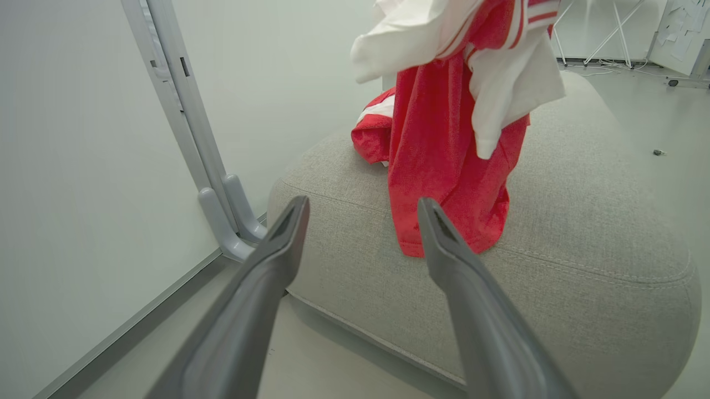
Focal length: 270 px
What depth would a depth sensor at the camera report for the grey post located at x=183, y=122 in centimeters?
53.5 cm
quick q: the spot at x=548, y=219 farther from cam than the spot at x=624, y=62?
no
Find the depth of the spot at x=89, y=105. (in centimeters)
39.6 cm
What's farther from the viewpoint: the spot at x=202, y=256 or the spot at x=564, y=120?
the spot at x=202, y=256
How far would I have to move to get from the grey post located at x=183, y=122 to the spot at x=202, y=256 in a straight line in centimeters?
30.5 cm
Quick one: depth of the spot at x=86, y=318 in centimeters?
43.7 cm
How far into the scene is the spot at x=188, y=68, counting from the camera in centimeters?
51.9 cm
